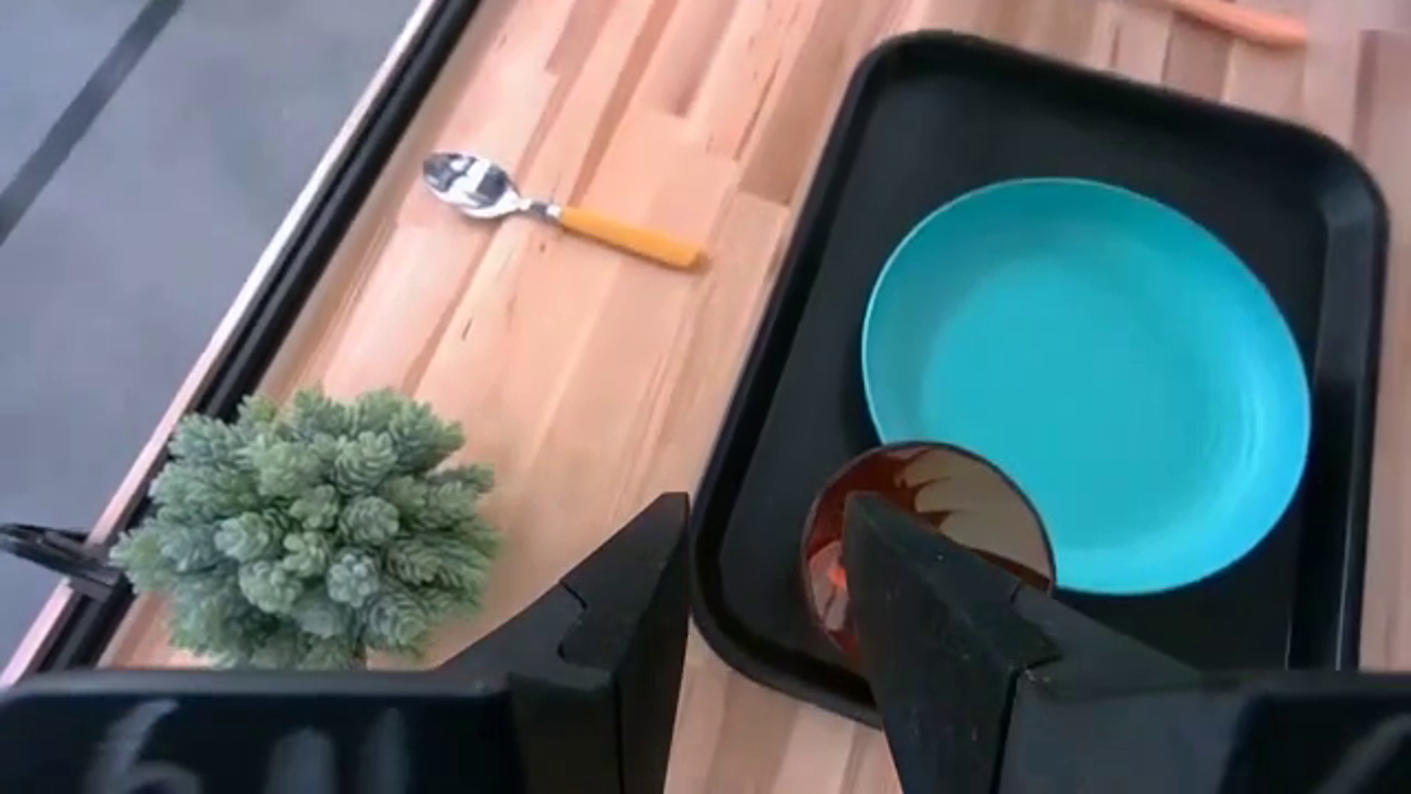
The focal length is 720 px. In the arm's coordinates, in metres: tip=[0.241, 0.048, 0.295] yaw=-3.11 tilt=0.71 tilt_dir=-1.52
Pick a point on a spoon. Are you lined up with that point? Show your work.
Spoon: at (552, 210)
Going straight down, the gripper lands at: (742, 633)
Offset right in the picture ≈ -0.123 m
Offset up in the picture ≈ 0.270 m
Picture right, in the arm's axes = (cos(yaw), sin(yaw)) = (cos(-3.11), sin(-3.11)) = (-1.000, -0.032)
Picture up, in the arm's axes = (-sin(yaw), cos(yaw)) = (0.032, -1.000)
Move = offset right × picture right + offset up × picture up = -0.123 × (-1.000, -0.032) + 0.270 × (0.032, -1.000) = (0.132, -0.266) m
Goal = tip + move = (0.241, 0.048) + (0.132, -0.266) = (0.373, -0.218) m
Length of the move = √(0.132² + (-0.266)²) = 0.297 m
Lined up (within 0.02 m)? 0.297 ≥ 0.02, so no
